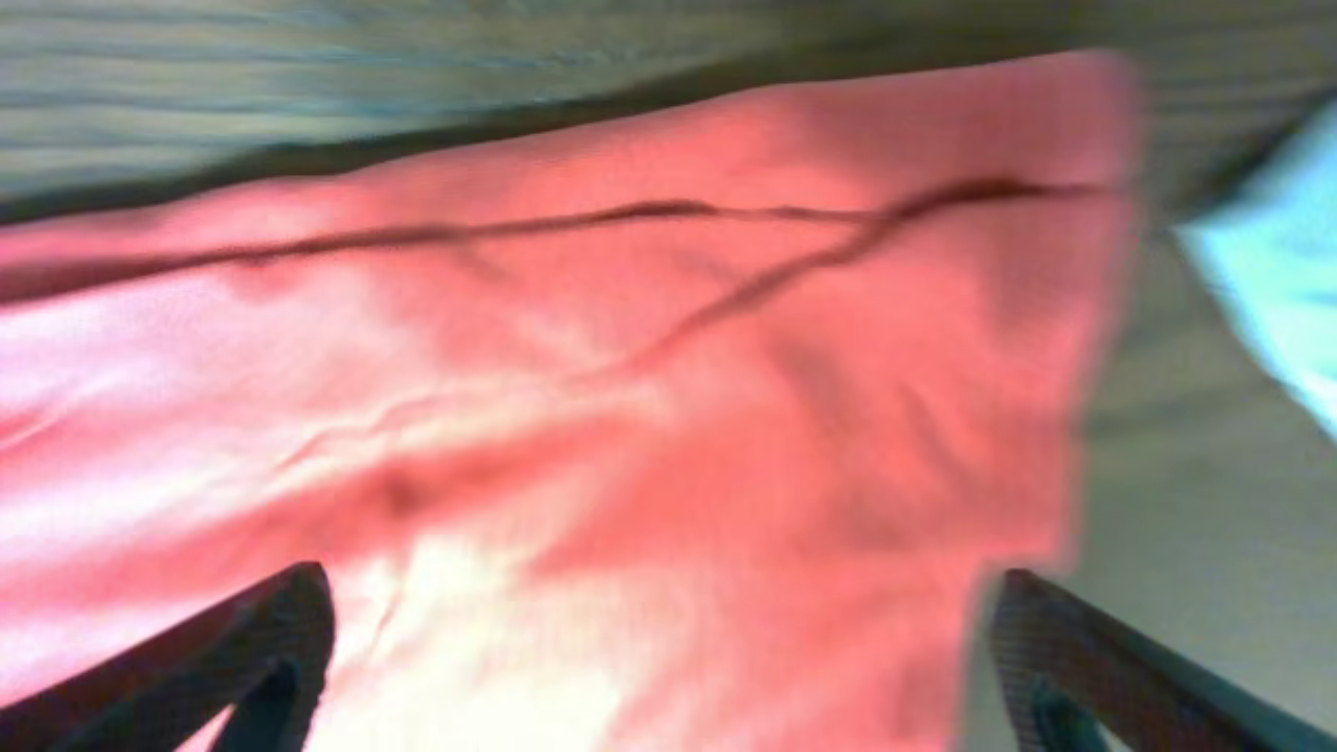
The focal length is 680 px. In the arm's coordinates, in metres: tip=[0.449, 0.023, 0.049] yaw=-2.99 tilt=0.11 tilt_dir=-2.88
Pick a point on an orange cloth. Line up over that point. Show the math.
Orange cloth: at (629, 377)
Going straight down, the gripper lands at: (634, 423)
Gap right in the image ~ -0.001 m
Gap up in the image ~ 0.011 m
Image right, in the arm's axes = (cos(yaw), sin(yaw)) = (cos(-2.99), sin(-2.99)) = (-0.989, -0.151)
Image up, in the arm's axes = (-sin(yaw), cos(yaw)) = (0.151, -0.989)
Move = gap right * image right + gap up * image up = -0.001 * (-0.989, -0.151) + 0.011 * (0.151, -0.989) = (0.003, -0.011) m
Goal = tip + move = (0.449, 0.023) + (0.003, -0.011) = (0.452, 0.012) m
Length of the move = sqrt(0.003**2 + (-0.011)**2) = 0.011 m
Lined up to begin with (within 0.02 m)? 0.011 < 0.02, so yes
